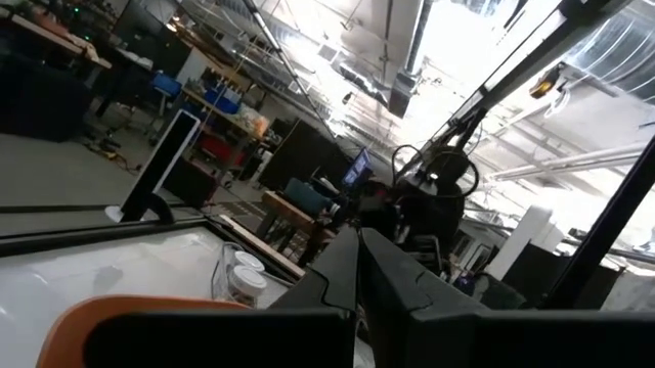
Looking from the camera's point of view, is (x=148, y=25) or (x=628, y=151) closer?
(x=628, y=151)

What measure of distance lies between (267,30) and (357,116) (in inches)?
70.68

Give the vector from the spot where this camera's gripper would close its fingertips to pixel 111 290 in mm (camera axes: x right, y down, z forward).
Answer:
(-280, 110, 296)

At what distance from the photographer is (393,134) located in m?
4.956

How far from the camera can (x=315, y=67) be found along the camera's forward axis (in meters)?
4.920

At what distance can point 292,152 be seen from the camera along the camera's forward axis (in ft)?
12.971

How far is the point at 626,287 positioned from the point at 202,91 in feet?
15.386

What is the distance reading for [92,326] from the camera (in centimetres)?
20.5

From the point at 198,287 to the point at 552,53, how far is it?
200.9 centimetres

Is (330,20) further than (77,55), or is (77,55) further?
(330,20)

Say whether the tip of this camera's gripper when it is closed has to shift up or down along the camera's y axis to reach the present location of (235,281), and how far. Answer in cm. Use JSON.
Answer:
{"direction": "down", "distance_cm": 9.0}

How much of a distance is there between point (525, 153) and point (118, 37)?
191.81 inches

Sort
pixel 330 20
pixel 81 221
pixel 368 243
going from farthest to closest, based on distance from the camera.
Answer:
pixel 330 20
pixel 81 221
pixel 368 243

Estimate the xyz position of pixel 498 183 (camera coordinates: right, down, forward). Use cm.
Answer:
(238.5, -4.6, 465.3)

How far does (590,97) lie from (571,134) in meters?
0.665

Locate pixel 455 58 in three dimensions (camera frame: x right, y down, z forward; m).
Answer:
(1.260, -1.278, 3.291)

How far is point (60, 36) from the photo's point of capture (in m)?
2.736

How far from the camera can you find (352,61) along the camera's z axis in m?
4.804

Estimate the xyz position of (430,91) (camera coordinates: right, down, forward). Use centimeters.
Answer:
(128.9, -122.1, 423.7)

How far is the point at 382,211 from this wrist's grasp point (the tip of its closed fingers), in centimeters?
38.7

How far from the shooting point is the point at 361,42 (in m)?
4.263

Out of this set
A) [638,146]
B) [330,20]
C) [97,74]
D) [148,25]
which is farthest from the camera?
[330,20]

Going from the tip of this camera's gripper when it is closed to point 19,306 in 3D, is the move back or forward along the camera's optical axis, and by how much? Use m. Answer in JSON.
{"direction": "forward", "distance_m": 0.208}

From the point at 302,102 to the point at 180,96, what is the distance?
1705 millimetres

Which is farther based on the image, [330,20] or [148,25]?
[330,20]

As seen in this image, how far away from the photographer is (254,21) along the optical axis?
4.755m

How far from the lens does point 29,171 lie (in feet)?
7.437
